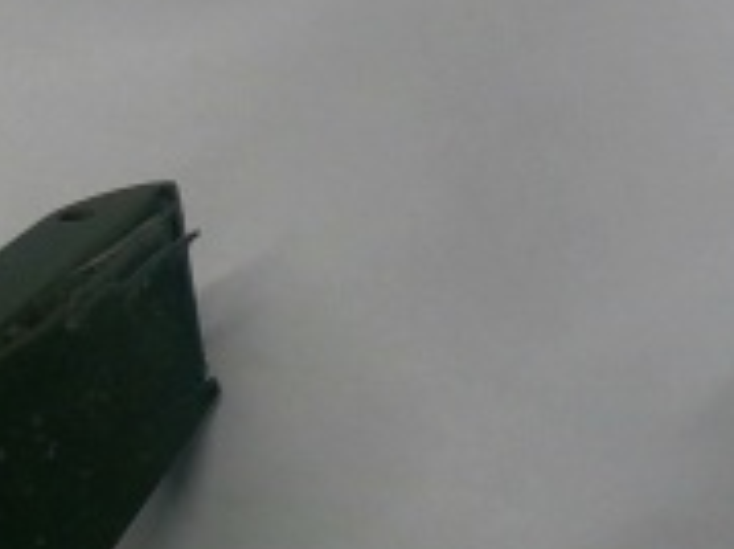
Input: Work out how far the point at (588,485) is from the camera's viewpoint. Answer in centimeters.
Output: 9.1
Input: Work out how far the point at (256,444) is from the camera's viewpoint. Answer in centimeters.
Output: 9.8
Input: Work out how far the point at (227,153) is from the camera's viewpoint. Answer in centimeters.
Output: 11.4
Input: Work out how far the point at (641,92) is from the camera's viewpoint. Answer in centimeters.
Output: 10.8
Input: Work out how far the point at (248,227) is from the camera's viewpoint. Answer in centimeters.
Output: 10.9
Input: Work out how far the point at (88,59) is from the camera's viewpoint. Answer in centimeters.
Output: 12.2
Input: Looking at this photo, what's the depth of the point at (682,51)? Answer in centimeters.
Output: 11.0
